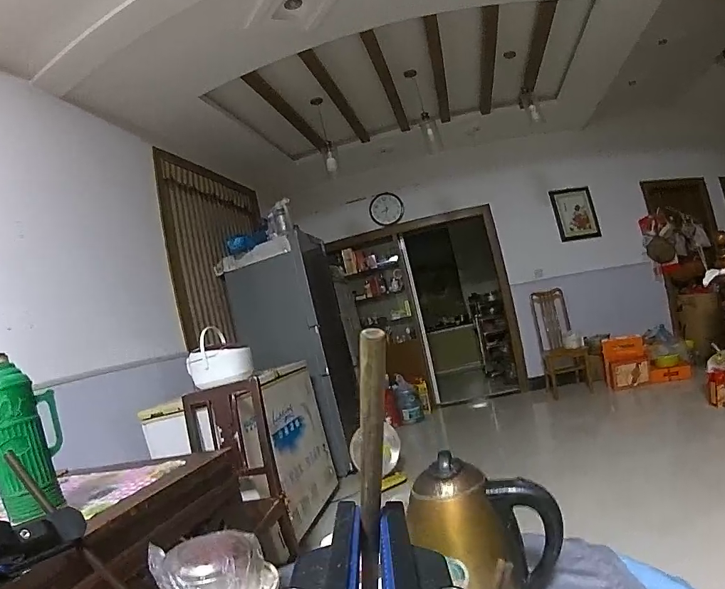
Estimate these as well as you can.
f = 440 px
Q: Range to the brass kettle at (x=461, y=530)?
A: 0.44 metres
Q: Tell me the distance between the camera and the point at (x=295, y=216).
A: 4.90 metres
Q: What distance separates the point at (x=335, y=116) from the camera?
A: 3.48 metres
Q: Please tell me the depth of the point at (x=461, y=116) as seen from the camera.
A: 3.86 metres
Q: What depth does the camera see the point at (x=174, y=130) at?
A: 2.76 metres
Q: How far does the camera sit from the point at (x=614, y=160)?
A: 4.15 metres
